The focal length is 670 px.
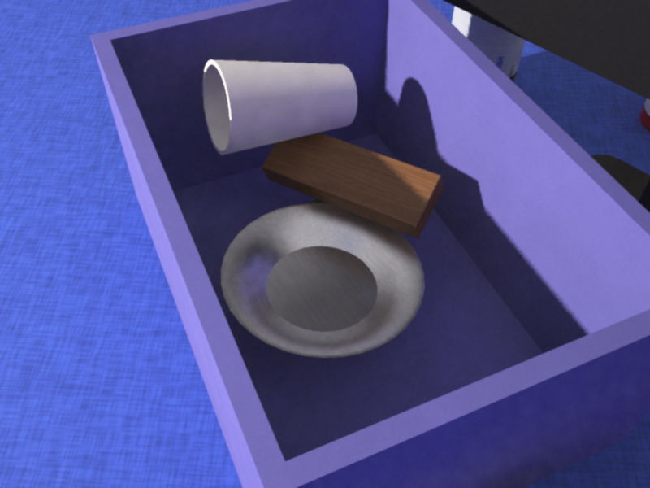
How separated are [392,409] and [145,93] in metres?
0.317

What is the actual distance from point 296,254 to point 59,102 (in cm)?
36.5

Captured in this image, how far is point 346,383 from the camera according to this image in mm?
500

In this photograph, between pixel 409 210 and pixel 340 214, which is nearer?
pixel 409 210

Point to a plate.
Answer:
[322, 281]

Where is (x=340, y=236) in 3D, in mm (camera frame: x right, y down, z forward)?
(12, -6, 541)

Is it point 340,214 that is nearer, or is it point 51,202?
point 340,214

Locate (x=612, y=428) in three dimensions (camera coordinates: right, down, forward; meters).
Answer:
(0.187, 0.120, 0.436)

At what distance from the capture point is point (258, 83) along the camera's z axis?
1.611 feet

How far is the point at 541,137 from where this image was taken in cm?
43.8

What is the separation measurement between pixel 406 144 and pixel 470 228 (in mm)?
113

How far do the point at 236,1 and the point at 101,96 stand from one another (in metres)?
0.242

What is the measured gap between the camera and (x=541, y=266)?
0.484 meters

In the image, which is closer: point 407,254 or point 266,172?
point 407,254

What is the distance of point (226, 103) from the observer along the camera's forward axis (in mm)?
544

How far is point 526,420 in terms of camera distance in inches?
13.70

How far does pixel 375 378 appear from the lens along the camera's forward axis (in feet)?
1.650

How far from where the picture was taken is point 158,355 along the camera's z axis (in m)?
0.518
